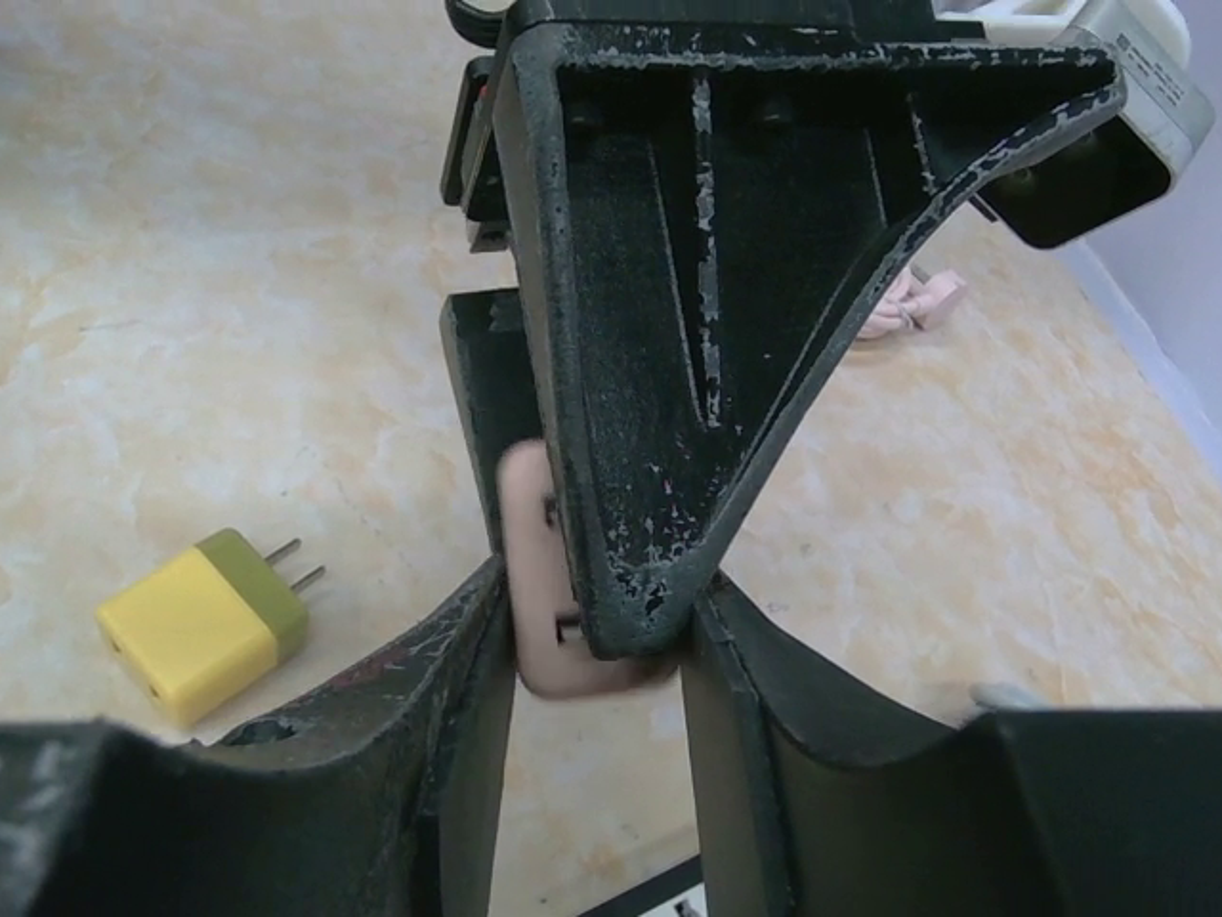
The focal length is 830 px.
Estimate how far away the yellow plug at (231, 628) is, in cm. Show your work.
True size ≈ 4.3 cm
Edge pixels: (181, 555), (263, 674)
Size in pixels = √((263 - 181)² + (674 - 555)²) = 145 px
Distance = focal length · true size / size in pixels = 830 · 4.3 / 145 = 24.6 cm
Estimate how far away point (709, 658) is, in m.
0.106
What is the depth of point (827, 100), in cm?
12.0
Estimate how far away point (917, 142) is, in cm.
12.2
